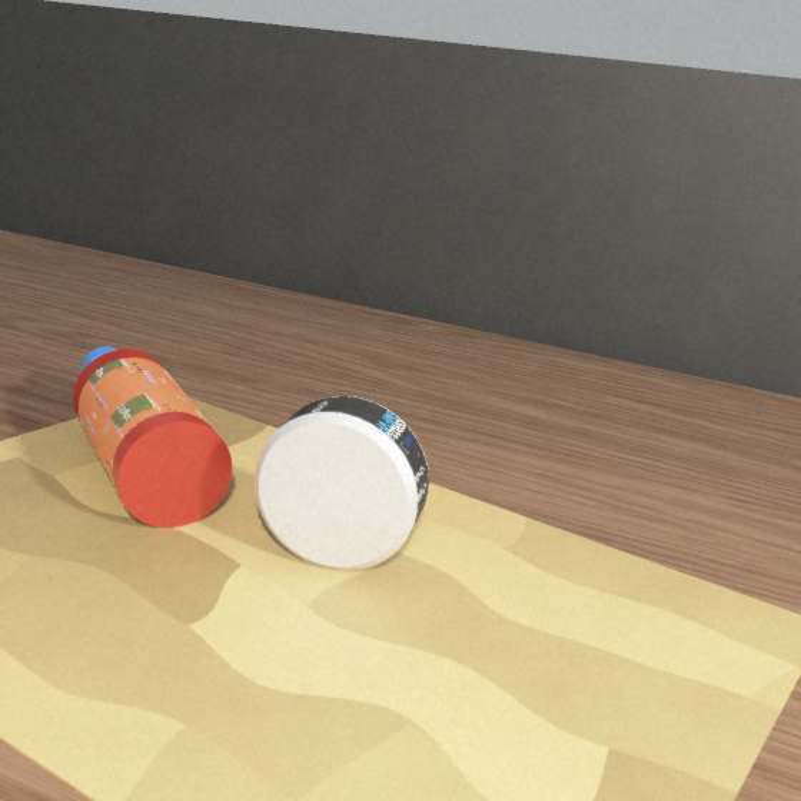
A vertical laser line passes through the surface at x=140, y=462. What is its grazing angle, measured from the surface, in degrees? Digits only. 0
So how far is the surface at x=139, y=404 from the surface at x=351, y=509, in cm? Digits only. 13.7
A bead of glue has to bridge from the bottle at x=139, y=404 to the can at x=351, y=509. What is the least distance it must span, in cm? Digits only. 2.4
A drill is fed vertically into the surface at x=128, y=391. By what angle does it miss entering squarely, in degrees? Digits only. 24
